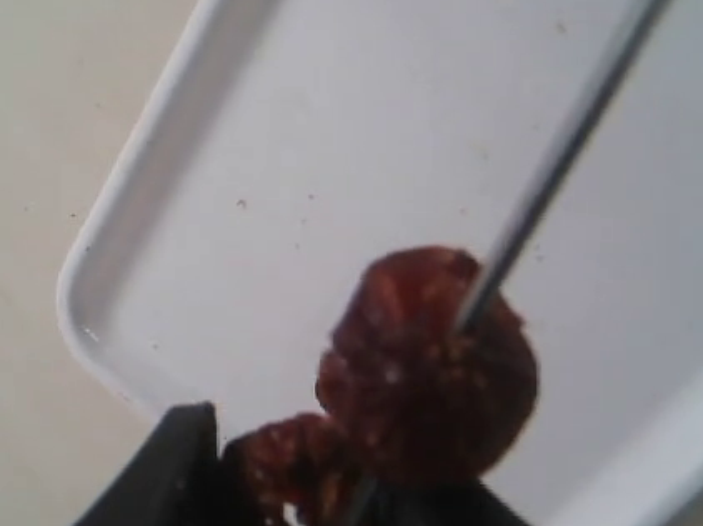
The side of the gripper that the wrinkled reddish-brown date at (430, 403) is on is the right.
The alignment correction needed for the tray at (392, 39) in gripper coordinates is 3.1 centimeters to the right and 4.4 centimeters up.
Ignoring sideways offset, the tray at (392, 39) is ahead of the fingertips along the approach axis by 13.6 centimeters.
